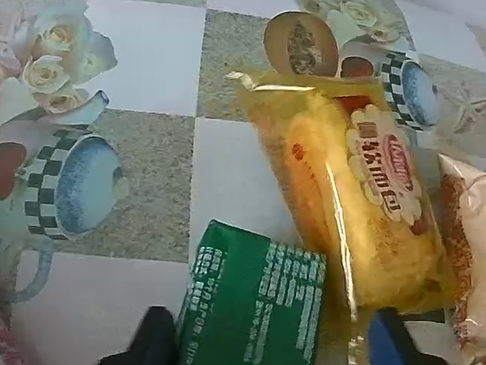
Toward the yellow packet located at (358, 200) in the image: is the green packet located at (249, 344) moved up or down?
up
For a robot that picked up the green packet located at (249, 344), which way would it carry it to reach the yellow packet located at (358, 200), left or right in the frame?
right
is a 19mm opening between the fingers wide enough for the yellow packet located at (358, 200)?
No.
